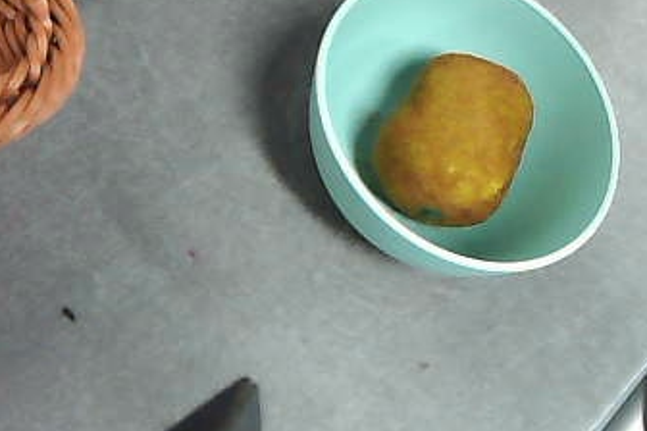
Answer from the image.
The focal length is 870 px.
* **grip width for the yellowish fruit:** 2.0 inches.
